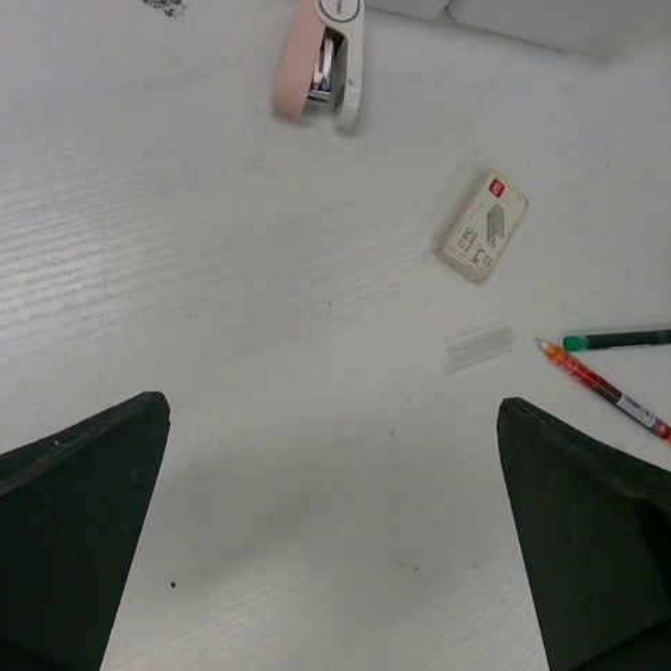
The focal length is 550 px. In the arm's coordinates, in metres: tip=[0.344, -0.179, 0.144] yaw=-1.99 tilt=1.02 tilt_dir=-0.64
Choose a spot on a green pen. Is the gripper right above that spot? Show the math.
Green pen: pixel (636, 337)
Where the gripper would land: (256, 402)
Error right in the image ≈ 0.227 m
Error up in the image ≈ 0.039 m
Image right, in the arm's axes = (cos(yaw), sin(yaw)) = (cos(-1.99), sin(-1.99)) = (-0.407, -0.913)
Image up, in the arm's axes = (-sin(yaw), cos(yaw)) = (0.913, -0.407)
Move = error right × image right + error up × image up = 0.227 × (-0.407, -0.913) + 0.039 × (0.913, -0.407) = (-0.057, -0.223) m
New position = tip + move = (0.344, -0.179) + (-0.057, -0.223) = (0.287, -0.402) m
Length of the move = √((-0.057)² + (-0.223)²) = 0.230 m
Lined up (within 0.02 m)? 0.230 ≥ 0.02, so no
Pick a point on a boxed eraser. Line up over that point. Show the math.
Boxed eraser: pixel (484, 224)
Where the gripper would land: (256, 402)
Error right in the image ≈ 0.116 m
Error up in the image ≈ 0.094 m
Image right, in the arm's axes = (cos(yaw), sin(yaw)) = (cos(-1.99), sin(-1.99)) = (-0.407, -0.913)
Image up, in the arm's axes = (-sin(yaw), cos(yaw)) = (0.913, -0.407)
Move = error right × image right + error up × image up = 0.116 × (-0.407, -0.913) + 0.094 × (0.913, -0.407) = (0.039, -0.144) m
New position = tip + move = (0.344, -0.179) + (0.039, -0.144) = (0.383, -0.323) m
Length of the move = √(0.039² + (-0.144)²) = 0.149 m
Lined up to begin with (within 0.02 m)? 0.149 ≥ 0.02, so no
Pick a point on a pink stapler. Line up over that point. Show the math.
Pink stapler: pixel (320, 63)
Where the gripper would land: (256, 402)
Error right in the image ≈ 0.023 m
Error up in the image ≈ 0.161 m
Image right, in the arm's axes = (cos(yaw), sin(yaw)) = (cos(-1.99), sin(-1.99)) = (-0.407, -0.913)
Image up, in the arm's axes = (-sin(yaw), cos(yaw)) = (0.913, -0.407)
Move = error right × image right + error up × image up = 0.023 × (-0.407, -0.913) + 0.161 × (0.913, -0.407) = (0.138, -0.087) m
New position = tip + move = (0.344, -0.179) + (0.138, -0.087) = (0.482, -0.266) m
Length of the move = √(0.138² + (-0.087)²) = 0.163 m
Lined up to begin with (within 0.02 m)? 0.163 ≥ 0.02, so no
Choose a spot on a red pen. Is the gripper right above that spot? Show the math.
Red pen: pixel (608, 390)
Where the gripper would land: (256, 402)
Error right in the image ≈ 0.206 m
Error up in the image ≈ 0.006 m
Image right, in the arm's axes = (cos(yaw), sin(yaw)) = (cos(-1.99), sin(-1.99)) = (-0.407, -0.913)
Image up, in the arm's axes = (-sin(yaw), cos(yaw)) = (0.913, -0.407)
Move = error right × image right + error up × image up = 0.206 × (-0.407, -0.913) + 0.006 × (0.913, -0.407) = (-0.078, -0.191) m
New position = tip + move = (0.344, -0.179) + (-0.078, -0.191) = (0.266, -0.370) m
Length of the move = √((-0.078)² + (-0.191)²) = 0.206 m
Lined up (within 0.02 m)? 0.206 ≥ 0.02, so no
